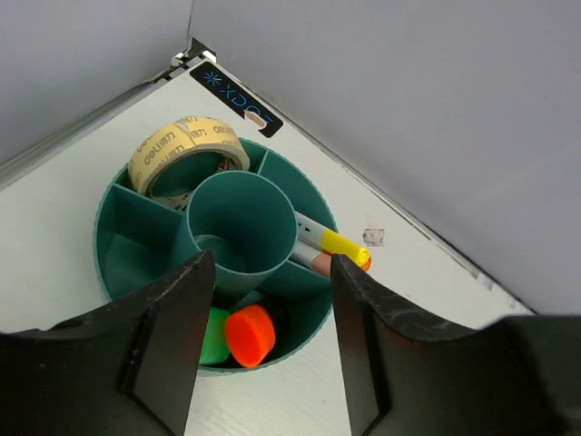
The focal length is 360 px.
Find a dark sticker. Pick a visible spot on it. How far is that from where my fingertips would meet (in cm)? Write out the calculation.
Where the fingertips would meet: at (270, 261), depth ≈ 14.9 cm
Dark sticker: at (206, 74), depth ≈ 38.5 cm
Ahead = object depth − fingertip depth = 38.5 − 14.9 = 23.6 cm
Right of the fingertips ≈ -7.8 cm
Down from the fingertips ≈ -17.6 cm
Total distance = √(ahead² + right² + down²) = √(23.6² + (-7.8)² + (-17.6)²) = 30.5 cm
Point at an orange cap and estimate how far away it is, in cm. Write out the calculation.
Location: (249, 329)
Edge pixels: (238, 312), (263, 358)
Size in pixels = √((263 − 238)² + (358 − 312)²) = 52 px
Real size ≈ 2.5 cm
Depth = focal length × real size / size in pixels = 360 × 2.5 / 52 = 17.3 cm
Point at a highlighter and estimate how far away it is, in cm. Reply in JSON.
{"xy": [313, 233], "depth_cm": 22.4}
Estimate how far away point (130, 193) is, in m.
0.195
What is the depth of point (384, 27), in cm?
31.1
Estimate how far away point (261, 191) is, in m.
0.212
